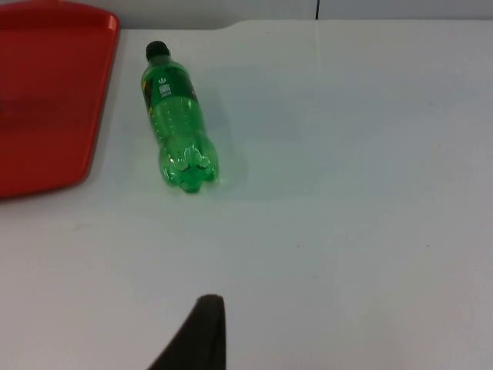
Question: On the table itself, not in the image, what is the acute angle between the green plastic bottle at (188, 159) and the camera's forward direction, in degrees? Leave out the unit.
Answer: 16

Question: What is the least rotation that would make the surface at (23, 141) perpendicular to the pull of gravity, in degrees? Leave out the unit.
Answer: 1

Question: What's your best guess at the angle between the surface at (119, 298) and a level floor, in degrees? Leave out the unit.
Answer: 0

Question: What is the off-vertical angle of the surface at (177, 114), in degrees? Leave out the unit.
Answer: 77

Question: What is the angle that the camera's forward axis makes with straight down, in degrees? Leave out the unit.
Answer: 41

